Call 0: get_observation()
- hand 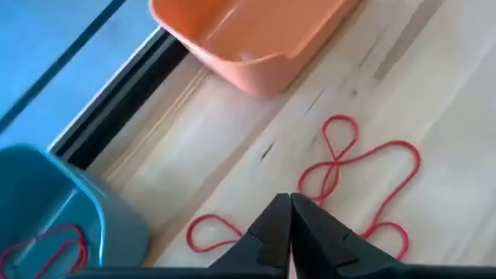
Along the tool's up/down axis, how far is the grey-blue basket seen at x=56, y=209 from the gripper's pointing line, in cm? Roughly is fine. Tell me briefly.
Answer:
Looks like 6 centimetres down.
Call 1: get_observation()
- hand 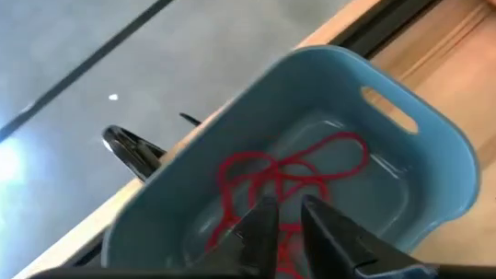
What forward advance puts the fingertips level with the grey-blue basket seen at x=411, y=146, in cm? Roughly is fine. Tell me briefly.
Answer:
About 4 centimetres.
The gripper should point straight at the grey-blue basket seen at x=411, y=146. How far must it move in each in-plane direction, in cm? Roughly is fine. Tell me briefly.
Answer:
6 centimetres right and 1 centimetre up.
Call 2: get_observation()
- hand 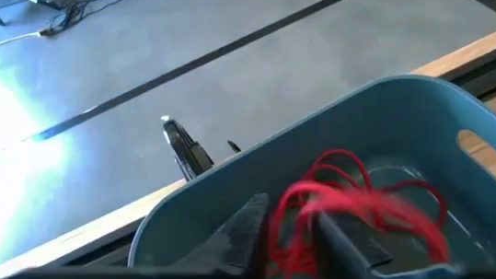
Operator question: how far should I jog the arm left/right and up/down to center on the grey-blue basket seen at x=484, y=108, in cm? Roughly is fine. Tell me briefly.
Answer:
Shift 8 centimetres right and 3 centimetres up.
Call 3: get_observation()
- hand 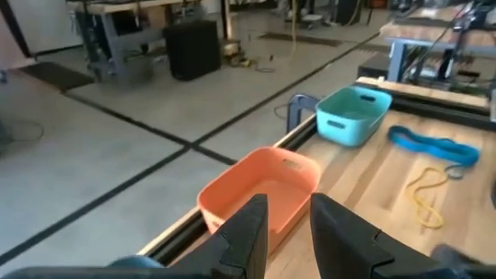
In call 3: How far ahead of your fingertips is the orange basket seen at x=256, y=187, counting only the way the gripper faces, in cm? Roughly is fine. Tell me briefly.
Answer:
30 centimetres along the approach axis.
